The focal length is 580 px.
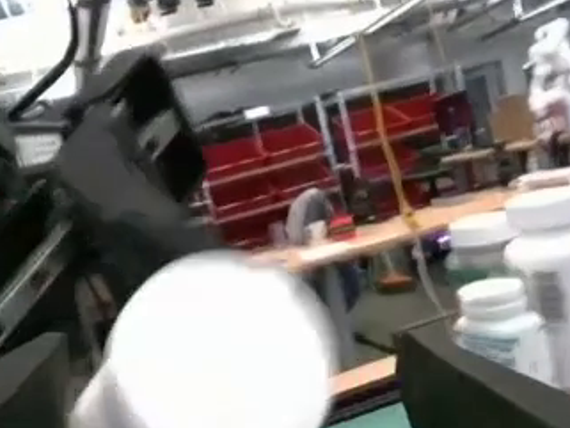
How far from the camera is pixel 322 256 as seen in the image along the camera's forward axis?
2.669 m

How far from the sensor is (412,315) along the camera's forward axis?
390.5 centimetres

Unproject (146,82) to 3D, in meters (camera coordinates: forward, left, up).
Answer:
(0.197, 0.048, 0.046)

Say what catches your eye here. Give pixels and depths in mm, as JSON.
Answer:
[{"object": "cap", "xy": [210, 379], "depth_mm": 99}]

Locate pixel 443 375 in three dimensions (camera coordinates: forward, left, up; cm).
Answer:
(9.5, -2.4, -2.6)

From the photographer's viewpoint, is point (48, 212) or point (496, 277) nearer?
point (48, 212)

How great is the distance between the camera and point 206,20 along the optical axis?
15.956 ft

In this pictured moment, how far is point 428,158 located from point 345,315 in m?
1.861

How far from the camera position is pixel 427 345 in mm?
102

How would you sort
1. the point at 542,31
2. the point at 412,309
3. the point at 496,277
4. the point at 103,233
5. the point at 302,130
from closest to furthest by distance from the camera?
the point at 103,233
the point at 496,277
the point at 542,31
the point at 412,309
the point at 302,130

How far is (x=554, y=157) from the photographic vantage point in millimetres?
3510

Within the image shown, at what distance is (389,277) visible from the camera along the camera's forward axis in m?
4.347

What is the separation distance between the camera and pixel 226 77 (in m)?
4.927

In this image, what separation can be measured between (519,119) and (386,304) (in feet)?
4.673

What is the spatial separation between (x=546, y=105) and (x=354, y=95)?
1.922 meters

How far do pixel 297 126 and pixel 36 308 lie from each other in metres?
4.582

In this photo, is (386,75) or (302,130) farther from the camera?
(386,75)

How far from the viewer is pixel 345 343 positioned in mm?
3099
